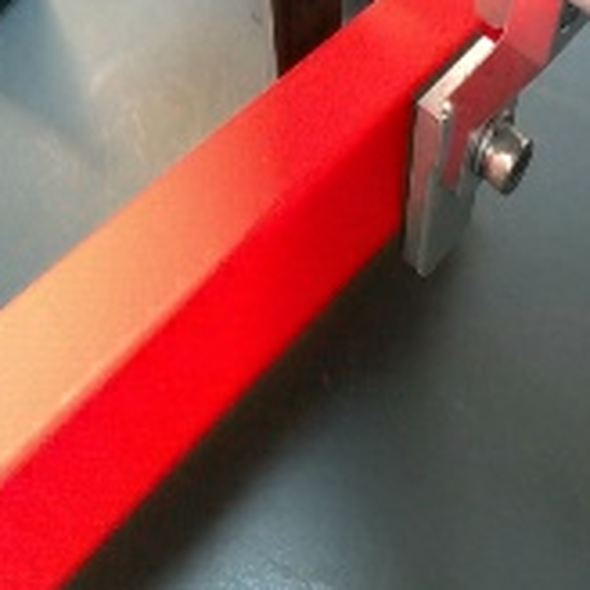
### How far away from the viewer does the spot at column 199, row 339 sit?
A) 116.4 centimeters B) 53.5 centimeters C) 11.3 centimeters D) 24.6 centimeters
C)

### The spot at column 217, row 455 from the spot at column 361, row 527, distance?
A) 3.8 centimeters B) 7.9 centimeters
A)

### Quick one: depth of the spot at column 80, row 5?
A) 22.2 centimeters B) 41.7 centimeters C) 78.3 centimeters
A)

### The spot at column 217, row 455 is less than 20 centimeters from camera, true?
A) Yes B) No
A)

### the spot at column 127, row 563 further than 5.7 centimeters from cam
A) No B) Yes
B)

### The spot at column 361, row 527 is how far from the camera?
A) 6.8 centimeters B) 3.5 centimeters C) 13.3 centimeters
C)

